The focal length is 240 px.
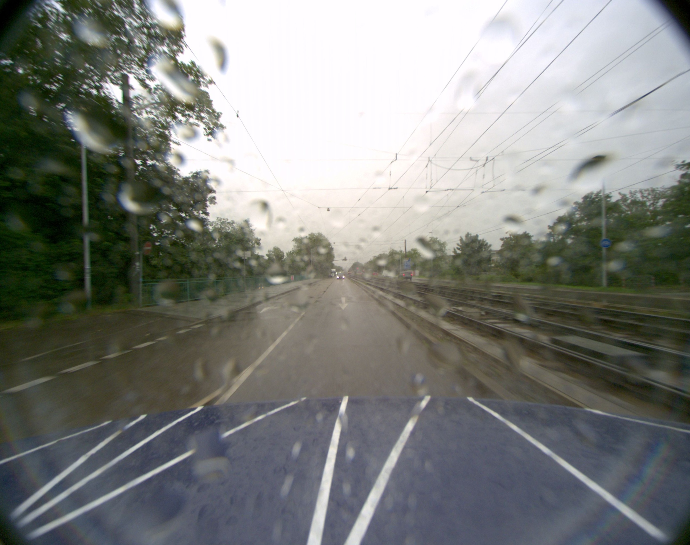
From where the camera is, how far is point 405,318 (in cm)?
785

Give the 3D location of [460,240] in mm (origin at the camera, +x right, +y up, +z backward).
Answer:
(15554, 4679, -33039)

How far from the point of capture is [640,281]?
18296 mm

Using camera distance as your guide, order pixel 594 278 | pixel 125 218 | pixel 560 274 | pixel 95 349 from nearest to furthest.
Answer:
1. pixel 95 349
2. pixel 125 218
3. pixel 594 278
4. pixel 560 274

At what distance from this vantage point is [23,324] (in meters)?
8.47

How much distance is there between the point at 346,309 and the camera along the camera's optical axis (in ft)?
35.8

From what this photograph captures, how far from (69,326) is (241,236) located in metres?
13.5

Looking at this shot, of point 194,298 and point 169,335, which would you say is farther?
point 194,298

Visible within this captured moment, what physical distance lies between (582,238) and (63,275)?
3980cm

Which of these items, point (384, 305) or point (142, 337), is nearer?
point (142, 337)

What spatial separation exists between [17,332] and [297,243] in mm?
70331

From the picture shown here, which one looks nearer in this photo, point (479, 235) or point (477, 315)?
point (477, 315)

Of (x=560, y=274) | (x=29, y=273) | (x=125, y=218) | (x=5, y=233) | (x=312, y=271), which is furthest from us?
(x=312, y=271)

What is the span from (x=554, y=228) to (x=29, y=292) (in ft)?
126

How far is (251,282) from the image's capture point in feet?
73.9

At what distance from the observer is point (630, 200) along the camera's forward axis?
3576cm

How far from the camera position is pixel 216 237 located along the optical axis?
71.4 ft

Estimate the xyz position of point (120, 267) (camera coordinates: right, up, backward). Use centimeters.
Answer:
(-1125, 41, -1207)

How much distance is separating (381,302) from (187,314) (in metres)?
8.85

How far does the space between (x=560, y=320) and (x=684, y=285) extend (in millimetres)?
18111

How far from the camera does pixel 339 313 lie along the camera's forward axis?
32.5ft

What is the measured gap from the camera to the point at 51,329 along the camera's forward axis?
8279 mm

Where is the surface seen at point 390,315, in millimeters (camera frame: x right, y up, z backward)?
(1596, -1450, -8737)
